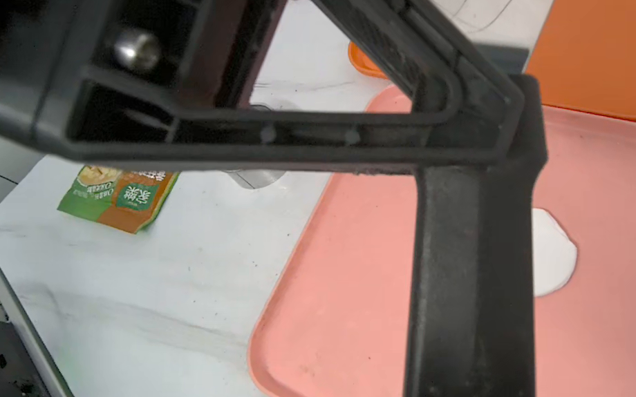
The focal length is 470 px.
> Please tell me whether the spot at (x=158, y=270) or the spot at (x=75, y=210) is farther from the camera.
the spot at (x=75, y=210)
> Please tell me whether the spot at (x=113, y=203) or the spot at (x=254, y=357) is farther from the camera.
the spot at (x=113, y=203)
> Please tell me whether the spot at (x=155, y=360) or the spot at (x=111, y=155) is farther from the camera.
the spot at (x=155, y=360)
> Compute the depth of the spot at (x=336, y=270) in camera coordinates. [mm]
387 millimetres
